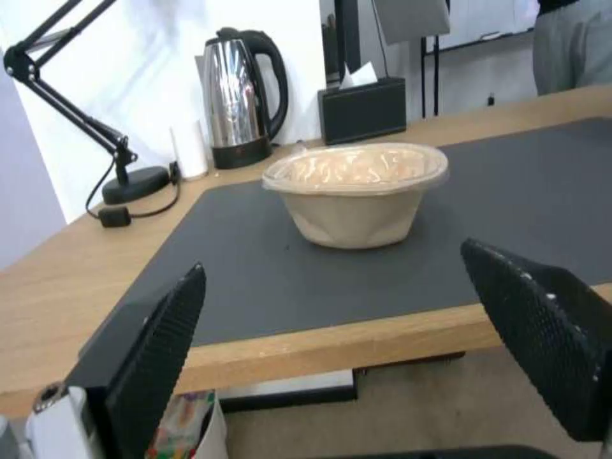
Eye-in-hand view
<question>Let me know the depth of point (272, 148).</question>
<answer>875 millimetres or so.</answer>
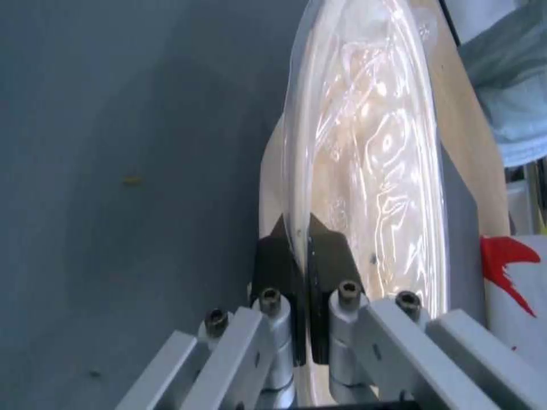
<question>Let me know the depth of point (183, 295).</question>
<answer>137 millimetres or so.</answer>
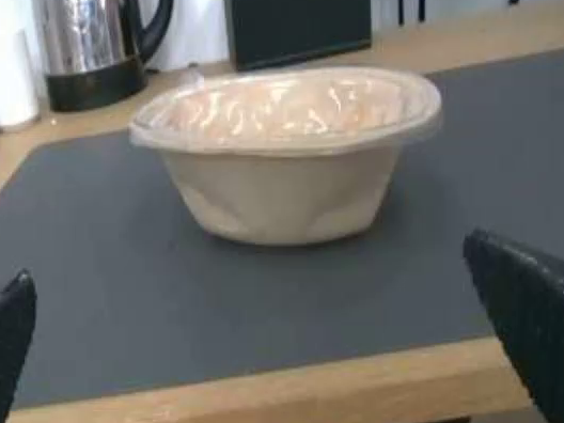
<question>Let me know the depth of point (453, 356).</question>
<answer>238 millimetres or so.</answer>
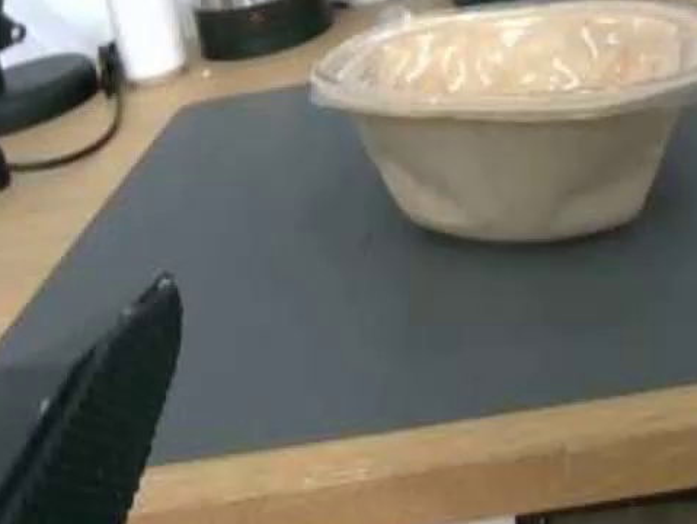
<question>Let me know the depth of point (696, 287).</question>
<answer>274 millimetres or so.</answer>
